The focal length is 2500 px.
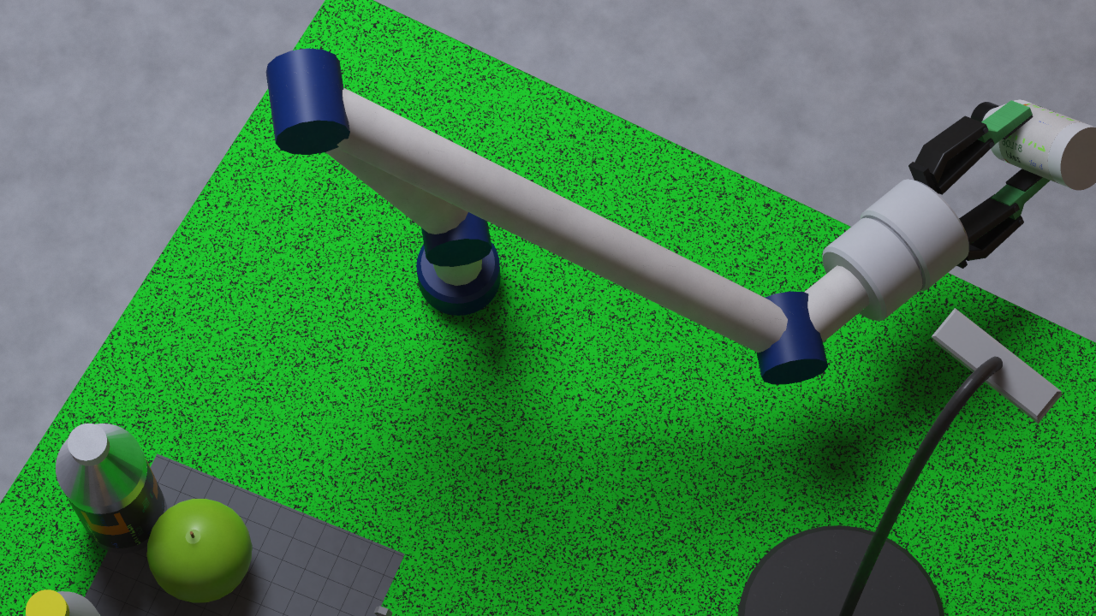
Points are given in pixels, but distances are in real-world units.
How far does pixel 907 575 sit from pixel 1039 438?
17.3 centimetres

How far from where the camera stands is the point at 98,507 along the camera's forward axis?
193.8 centimetres

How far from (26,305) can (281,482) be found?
1.060 metres

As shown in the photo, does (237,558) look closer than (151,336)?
Yes

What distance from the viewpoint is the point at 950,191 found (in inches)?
121.75

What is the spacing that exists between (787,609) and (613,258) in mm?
336

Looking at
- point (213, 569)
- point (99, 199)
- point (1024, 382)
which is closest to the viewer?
point (1024, 382)

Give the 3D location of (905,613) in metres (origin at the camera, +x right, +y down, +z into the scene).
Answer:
(0.288, 0.246, 2.012)

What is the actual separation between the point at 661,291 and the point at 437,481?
283mm

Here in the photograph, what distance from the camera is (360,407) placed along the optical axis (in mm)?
2100

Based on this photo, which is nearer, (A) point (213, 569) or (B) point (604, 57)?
(A) point (213, 569)

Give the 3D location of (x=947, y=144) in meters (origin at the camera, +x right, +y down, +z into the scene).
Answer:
(0.322, -0.132, 2.010)

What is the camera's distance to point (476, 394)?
210.4 cm

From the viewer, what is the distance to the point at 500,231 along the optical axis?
216.1 cm

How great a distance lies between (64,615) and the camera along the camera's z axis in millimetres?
1834

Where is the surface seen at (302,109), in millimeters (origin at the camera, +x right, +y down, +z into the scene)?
(-174, -140, 1769)

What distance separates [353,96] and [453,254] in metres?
0.253

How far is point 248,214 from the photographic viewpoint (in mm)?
2169

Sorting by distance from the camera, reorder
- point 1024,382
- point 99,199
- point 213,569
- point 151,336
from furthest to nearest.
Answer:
1. point 99,199
2. point 151,336
3. point 213,569
4. point 1024,382

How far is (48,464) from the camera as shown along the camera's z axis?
208.3cm

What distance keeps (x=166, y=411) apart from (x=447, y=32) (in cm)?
118.1

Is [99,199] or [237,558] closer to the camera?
[237,558]

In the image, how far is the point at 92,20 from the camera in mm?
3190
